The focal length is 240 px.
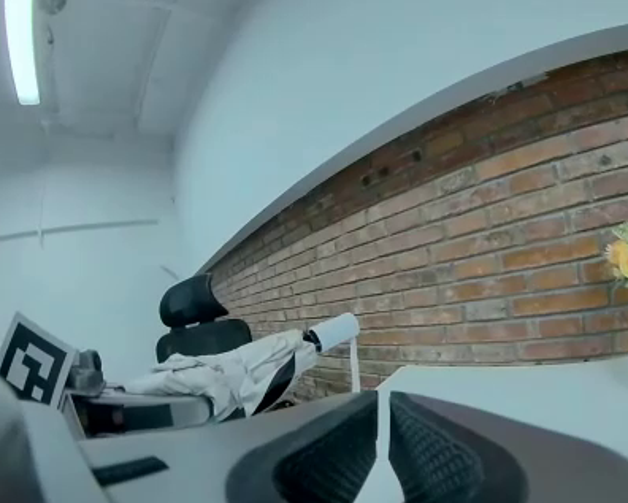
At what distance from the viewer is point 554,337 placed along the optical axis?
355mm

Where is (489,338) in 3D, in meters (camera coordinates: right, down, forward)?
(0.447, 0.227, 0.486)

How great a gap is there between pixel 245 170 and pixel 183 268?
191.3 centimetres

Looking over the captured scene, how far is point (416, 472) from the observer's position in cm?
6.6

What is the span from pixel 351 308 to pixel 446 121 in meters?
0.702

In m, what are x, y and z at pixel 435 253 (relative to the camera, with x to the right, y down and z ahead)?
(0.333, 0.000, 0.606)

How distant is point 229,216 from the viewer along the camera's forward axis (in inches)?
55.07

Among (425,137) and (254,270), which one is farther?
(254,270)

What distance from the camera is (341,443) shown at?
0.073 meters

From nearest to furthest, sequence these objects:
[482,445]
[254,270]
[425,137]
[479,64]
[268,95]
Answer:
[482,445]
[479,64]
[425,137]
[268,95]
[254,270]

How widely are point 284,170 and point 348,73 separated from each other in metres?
0.408

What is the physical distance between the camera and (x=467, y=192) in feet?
1.731

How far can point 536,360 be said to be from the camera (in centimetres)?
38.4

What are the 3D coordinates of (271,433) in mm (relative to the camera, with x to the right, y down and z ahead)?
(-17, 58, 67)

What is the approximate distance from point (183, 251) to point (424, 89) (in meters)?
2.710

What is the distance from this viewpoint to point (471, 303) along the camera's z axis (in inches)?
20.68

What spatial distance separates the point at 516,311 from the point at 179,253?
3015mm

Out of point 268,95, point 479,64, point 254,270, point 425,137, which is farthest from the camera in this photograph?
point 254,270

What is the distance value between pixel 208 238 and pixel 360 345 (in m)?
1.366

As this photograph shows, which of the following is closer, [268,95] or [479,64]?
[479,64]

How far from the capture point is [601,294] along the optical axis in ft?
0.896

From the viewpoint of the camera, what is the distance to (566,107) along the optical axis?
0.312 m

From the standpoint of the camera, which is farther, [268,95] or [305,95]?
[268,95]
